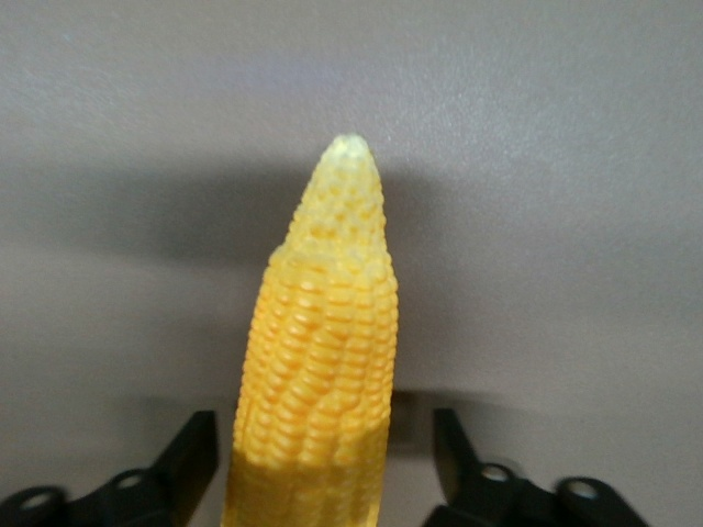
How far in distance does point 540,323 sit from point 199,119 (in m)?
0.129

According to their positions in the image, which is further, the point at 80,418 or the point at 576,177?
the point at 80,418

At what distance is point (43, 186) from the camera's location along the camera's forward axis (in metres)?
0.140

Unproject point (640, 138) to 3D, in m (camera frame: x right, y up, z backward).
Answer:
(0.087, 0.038, -0.128)

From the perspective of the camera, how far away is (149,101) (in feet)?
0.434

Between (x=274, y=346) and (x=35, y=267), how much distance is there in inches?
3.89

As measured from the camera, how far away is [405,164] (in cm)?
13.3

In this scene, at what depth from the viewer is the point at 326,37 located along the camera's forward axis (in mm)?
126

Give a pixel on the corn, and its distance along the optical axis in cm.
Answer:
(330, 318), 10.5 cm

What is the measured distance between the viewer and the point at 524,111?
128 mm

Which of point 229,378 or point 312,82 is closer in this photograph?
point 312,82

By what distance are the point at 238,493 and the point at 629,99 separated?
160mm

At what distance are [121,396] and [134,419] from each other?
0.010m

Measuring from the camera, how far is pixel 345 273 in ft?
0.351

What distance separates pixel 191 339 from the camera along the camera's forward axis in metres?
0.149

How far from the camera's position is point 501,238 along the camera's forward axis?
0.447 feet

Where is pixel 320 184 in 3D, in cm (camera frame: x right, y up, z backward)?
(-0.9, 2.1, -11.3)
